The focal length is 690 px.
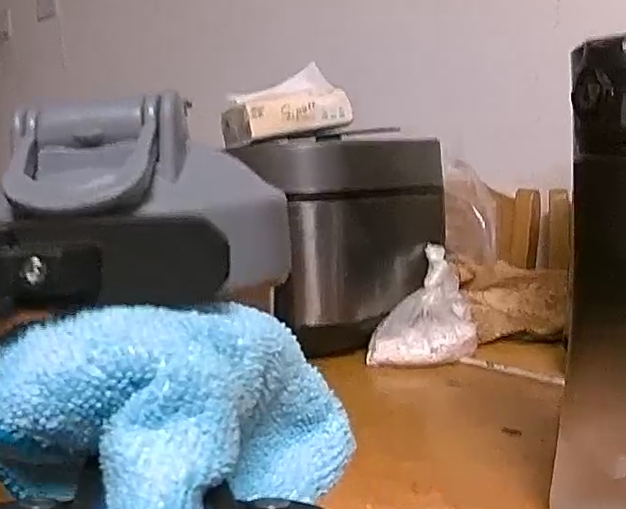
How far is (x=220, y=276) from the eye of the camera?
144 mm

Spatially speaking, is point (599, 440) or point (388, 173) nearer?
point (599, 440)

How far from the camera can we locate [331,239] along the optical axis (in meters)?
0.64

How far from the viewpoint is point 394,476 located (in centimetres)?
40.6

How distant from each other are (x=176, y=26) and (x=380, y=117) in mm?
509

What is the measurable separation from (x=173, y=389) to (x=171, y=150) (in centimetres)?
7.1

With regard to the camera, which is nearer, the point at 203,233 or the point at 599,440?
the point at 203,233

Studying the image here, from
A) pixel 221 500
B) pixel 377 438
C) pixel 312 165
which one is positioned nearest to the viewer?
pixel 221 500

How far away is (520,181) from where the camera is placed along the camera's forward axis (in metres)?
1.01

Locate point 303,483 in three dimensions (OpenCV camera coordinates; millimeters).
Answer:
(-1, 44, 130)

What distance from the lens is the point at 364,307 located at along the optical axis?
0.66 metres

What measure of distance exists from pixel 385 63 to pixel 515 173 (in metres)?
0.28

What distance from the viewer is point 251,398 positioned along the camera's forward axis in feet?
0.39

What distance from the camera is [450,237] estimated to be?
83.1cm

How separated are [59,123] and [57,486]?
0.09 meters

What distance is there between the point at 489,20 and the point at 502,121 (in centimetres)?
15.5

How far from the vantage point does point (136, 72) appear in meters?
1.45

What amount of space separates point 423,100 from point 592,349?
32.53 inches

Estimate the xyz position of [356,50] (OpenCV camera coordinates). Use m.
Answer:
(0.084, -0.345, 1.146)

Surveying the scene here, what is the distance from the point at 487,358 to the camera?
64.7 centimetres

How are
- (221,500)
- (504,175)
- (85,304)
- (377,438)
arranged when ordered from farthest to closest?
1. (504,175)
2. (377,438)
3. (85,304)
4. (221,500)

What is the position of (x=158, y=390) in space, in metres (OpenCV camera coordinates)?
(-0.025, 0.022, 0.108)
